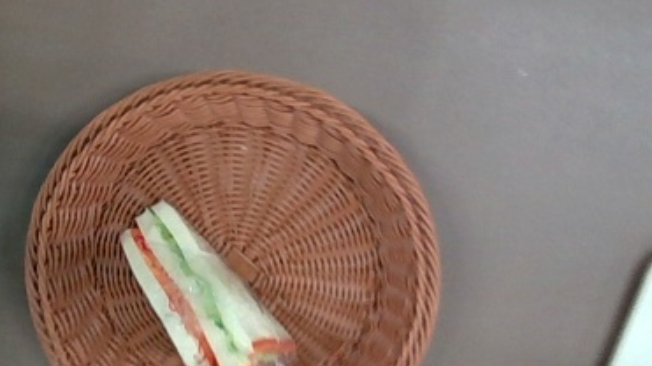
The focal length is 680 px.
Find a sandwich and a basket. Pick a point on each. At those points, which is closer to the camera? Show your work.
Sandwich: pixel (204, 298), depth ≈ 44.4 cm
Basket: pixel (369, 190), depth ≈ 49.0 cm
Compare the depths: 44.4 < 49.0
Closer to the camera: sandwich
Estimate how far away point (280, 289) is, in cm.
52.0
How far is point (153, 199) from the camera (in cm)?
51.0
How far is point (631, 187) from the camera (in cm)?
51.1
